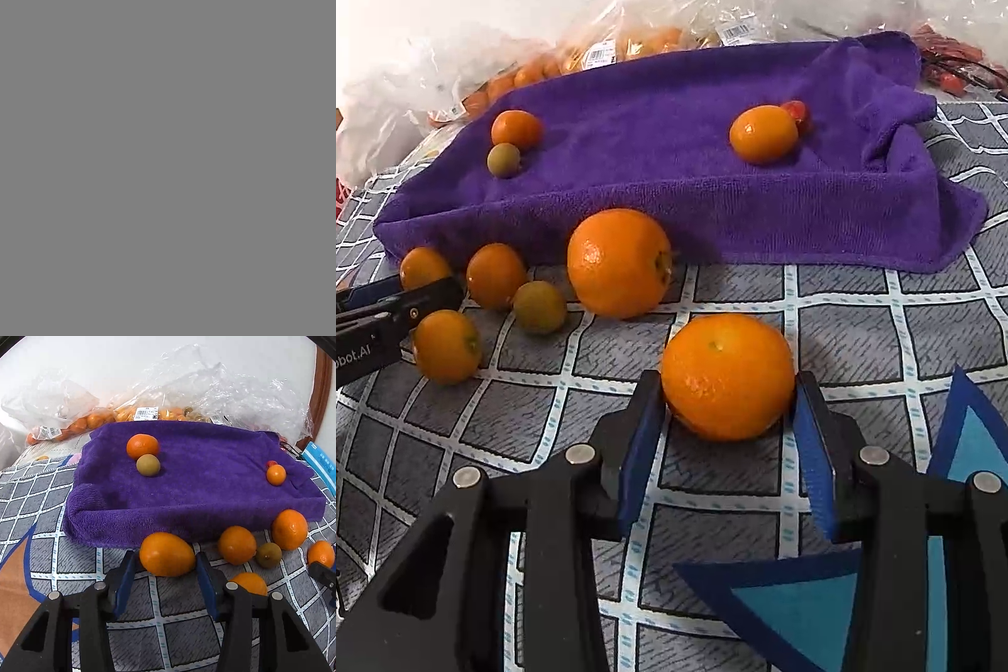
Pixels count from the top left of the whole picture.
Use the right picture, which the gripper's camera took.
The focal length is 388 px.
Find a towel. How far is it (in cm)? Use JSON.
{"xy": [658, 169], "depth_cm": 21.6}
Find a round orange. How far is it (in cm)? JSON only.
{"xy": [728, 376], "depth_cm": 10.1}
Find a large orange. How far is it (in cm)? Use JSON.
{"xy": [619, 262], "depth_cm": 13.2}
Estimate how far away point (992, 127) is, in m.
0.214
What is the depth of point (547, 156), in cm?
25.5
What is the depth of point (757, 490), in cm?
10.2
